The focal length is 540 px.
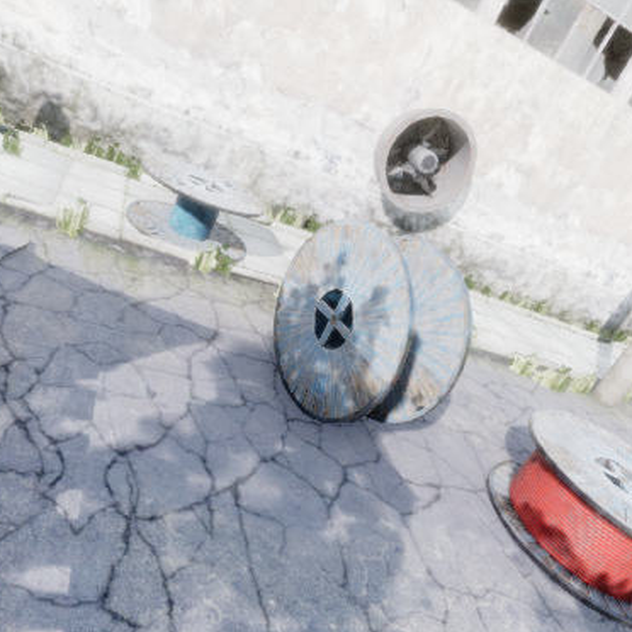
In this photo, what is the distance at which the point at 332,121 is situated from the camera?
1128cm

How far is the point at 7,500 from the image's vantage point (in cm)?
345

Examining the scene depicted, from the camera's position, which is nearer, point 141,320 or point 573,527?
point 573,527

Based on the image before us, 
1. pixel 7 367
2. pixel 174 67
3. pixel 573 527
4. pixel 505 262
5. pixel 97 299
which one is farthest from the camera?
pixel 505 262

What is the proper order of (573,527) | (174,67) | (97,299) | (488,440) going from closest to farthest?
(573,527), (97,299), (488,440), (174,67)

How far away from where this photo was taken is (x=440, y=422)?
23.4 feet

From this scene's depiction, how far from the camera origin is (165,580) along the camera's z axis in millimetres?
3498

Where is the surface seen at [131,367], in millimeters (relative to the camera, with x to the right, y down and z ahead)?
(-1798, 494, 5190)

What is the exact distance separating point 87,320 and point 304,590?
11.1 ft

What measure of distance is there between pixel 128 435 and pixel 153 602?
143cm

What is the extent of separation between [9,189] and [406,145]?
8256 mm

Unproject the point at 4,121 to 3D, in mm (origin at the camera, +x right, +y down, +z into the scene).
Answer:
(-5811, -3623, 9667)

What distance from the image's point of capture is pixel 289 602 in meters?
3.79

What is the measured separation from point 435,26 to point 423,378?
837 cm

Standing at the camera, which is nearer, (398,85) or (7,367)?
(7,367)

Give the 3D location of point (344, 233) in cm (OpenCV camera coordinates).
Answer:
(27, -86, 562)

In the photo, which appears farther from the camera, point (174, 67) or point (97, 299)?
point (174, 67)

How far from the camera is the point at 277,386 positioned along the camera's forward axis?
6.09m

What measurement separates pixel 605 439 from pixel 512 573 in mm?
2331

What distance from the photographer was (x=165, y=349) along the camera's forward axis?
5.73 m

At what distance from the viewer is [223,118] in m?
10.7

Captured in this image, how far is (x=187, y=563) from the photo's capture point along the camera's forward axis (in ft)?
12.1

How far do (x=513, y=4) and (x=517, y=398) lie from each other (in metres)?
25.7
